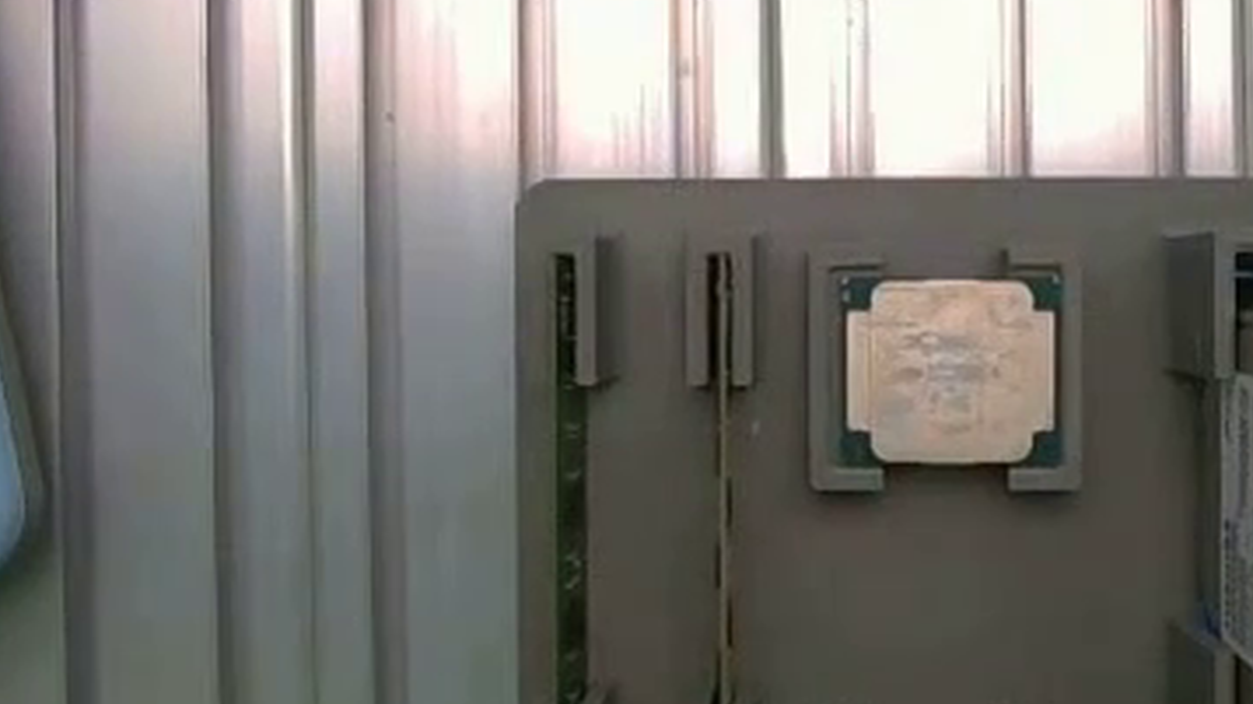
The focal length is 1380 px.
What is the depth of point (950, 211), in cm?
33.8
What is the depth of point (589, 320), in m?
0.317
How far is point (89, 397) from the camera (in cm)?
34.7
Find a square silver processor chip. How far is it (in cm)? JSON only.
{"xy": [953, 359], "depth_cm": 32.3}
